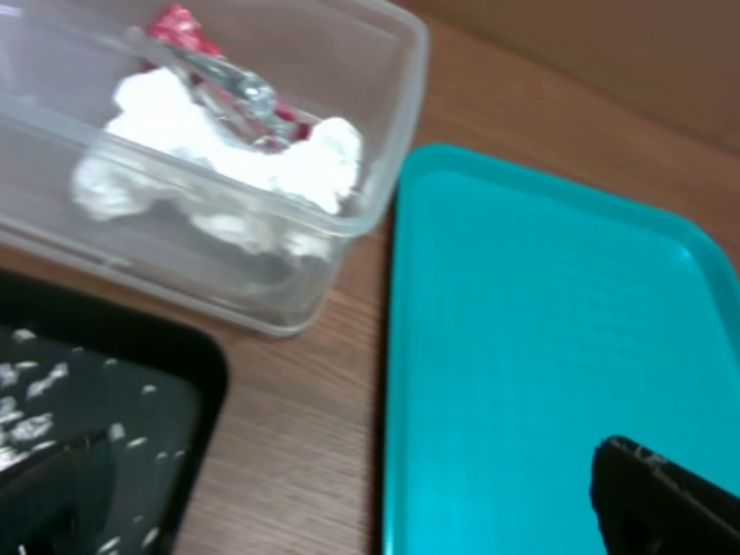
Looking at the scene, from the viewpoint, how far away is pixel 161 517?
0.216 meters

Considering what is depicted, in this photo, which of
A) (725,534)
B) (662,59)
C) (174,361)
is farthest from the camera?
(662,59)

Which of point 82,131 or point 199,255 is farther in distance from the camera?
point 199,255

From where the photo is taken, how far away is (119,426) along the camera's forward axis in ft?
0.751

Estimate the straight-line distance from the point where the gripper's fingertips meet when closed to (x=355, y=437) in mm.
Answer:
178

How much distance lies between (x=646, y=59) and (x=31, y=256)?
573mm

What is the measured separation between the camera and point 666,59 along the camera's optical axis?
1.691 ft

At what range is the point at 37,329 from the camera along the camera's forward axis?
0.236 meters

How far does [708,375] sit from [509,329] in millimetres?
166

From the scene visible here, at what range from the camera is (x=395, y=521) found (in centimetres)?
24.3

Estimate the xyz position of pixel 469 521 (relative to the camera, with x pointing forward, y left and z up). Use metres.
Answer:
(0.260, -0.051, -0.127)

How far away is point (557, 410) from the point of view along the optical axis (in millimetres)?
314

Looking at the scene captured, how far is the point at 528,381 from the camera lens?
31.9 cm

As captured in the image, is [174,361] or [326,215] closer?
[326,215]

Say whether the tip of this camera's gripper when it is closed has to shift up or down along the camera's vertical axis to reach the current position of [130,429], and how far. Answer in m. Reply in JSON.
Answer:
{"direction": "down", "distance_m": 0.037}

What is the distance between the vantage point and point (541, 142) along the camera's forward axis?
0.472m

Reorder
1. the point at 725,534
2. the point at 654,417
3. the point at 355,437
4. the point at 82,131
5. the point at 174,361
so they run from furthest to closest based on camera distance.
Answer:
the point at 654,417, the point at 355,437, the point at 174,361, the point at 82,131, the point at 725,534

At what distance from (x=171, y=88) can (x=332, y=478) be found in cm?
23.4

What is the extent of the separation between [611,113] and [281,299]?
0.444 metres

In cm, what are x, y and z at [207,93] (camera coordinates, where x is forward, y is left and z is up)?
(29.3, 9.6, 10.9)

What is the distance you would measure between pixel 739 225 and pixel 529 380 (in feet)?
1.126

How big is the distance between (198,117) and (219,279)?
0.305 feet

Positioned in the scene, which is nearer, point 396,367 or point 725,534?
point 725,534

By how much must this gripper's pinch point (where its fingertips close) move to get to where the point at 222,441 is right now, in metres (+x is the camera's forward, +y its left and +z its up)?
(0.148, 0.069, -0.047)

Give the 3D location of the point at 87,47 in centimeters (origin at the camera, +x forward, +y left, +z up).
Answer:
(34.5, 19.9, 16.2)

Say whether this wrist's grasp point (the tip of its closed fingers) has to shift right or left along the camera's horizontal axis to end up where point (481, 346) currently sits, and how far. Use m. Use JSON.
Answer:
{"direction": "right", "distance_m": 0.075}

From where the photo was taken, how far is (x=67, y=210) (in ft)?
0.899
